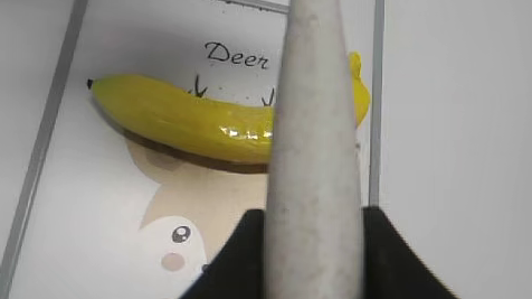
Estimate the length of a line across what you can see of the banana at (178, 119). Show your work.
Actual size ≈ 3.5 cm
Opposite edges: (172, 146), (185, 92)
Size in the image = √((185 - 172)² + (146 - 92)²) = 56 px
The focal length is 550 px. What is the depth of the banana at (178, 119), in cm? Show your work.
Depth = focal length × actual size / size in the image = 550 × 3.5 / 56 = 34.4 cm
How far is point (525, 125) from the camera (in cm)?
44.7
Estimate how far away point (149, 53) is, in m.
0.385
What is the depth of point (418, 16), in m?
0.458
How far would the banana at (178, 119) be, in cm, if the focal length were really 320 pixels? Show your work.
Depth = focal length × actual size / size in the image = 320 × 3.5 / 56 = 20.0 cm
